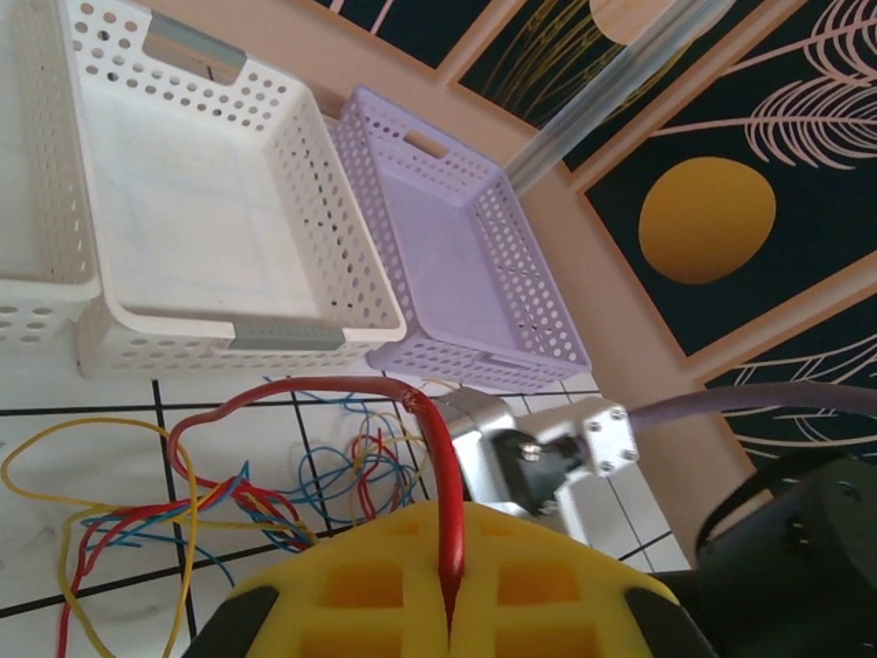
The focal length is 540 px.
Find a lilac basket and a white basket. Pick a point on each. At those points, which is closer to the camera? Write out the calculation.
Lilac basket: at (485, 311), depth ~ 67.0 cm
White basket: at (239, 259), depth ~ 44.9 cm
Comparison: 44.9 < 67.0
Answer: white basket
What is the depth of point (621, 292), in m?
0.824
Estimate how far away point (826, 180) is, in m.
0.655
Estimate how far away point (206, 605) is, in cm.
29.9
